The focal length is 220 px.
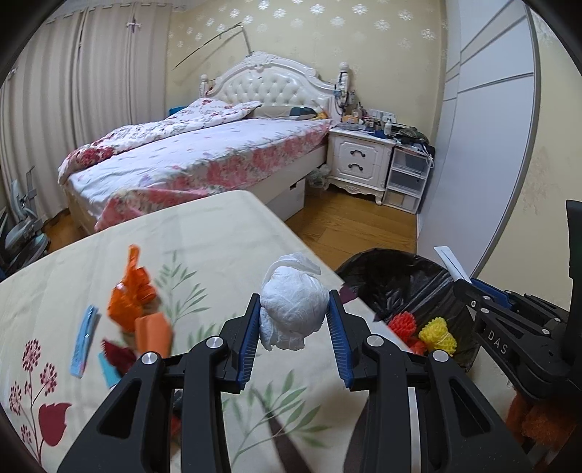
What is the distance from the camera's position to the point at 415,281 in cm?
39.1

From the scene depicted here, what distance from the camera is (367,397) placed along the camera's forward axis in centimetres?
14.5

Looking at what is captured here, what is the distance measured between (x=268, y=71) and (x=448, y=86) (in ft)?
5.764

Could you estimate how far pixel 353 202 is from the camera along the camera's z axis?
1.791 meters

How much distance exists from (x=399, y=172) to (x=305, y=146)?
32.33 inches

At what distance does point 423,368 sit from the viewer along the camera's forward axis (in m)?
0.062

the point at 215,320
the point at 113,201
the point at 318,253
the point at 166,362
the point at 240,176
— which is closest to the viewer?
the point at 166,362

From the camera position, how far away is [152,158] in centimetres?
71.3

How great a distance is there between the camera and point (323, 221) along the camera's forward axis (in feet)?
5.065

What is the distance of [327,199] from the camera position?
180.4cm

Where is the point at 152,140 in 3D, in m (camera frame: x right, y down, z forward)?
(-0.883, -0.648, 1.075)

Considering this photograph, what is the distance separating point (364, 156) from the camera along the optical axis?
63.98 inches

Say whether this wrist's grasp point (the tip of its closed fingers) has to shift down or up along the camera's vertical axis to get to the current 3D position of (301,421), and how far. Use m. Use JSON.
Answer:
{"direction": "down", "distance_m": 0.100}

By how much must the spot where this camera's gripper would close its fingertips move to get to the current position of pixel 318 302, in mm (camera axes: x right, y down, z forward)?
(12, -7, -29)

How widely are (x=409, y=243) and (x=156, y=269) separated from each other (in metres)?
1.504

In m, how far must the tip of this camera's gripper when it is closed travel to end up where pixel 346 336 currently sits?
0.055

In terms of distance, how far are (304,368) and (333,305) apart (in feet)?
0.333

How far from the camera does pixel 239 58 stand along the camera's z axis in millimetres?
1883

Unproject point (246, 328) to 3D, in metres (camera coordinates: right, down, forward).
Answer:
(-0.019, 0.034, 0.084)

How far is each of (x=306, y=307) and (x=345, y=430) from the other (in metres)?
0.121

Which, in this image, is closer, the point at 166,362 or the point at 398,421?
the point at 398,421

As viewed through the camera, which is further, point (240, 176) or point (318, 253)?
point (318, 253)

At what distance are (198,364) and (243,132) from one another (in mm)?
1286

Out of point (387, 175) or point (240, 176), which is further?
point (387, 175)

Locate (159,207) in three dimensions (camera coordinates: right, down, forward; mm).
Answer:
(-380, -105, 541)

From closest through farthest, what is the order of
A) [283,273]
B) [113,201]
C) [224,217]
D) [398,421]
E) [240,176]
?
[398,421] → [283,273] → [224,217] → [113,201] → [240,176]

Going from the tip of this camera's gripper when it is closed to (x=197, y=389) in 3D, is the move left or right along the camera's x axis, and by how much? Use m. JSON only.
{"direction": "left", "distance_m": 0.028}
